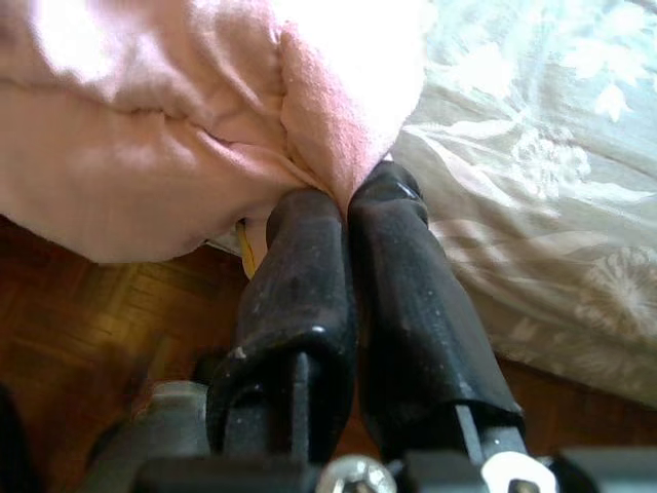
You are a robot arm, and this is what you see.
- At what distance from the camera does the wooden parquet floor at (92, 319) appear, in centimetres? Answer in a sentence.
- Seen from the camera, the wooden parquet floor at (92, 319) lies at a depth of 65.4 centimetres.
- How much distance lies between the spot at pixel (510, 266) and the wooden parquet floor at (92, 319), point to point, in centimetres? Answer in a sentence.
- The segment joining the spot at pixel (510, 266) and the wooden parquet floor at (92, 319) has a length of 62.8 centimetres.
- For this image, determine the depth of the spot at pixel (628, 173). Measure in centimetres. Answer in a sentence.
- The spot at pixel (628, 173) lies at roughly 31.7 centimetres from the camera.
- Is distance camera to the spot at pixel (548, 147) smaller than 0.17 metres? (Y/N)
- N
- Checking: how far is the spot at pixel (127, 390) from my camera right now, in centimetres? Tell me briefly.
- The depth of the spot at pixel (127, 390) is 63.8 centimetres.
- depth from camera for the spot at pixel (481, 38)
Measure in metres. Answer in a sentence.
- The distance between the lens and the spot at pixel (481, 38) is 0.311 metres.
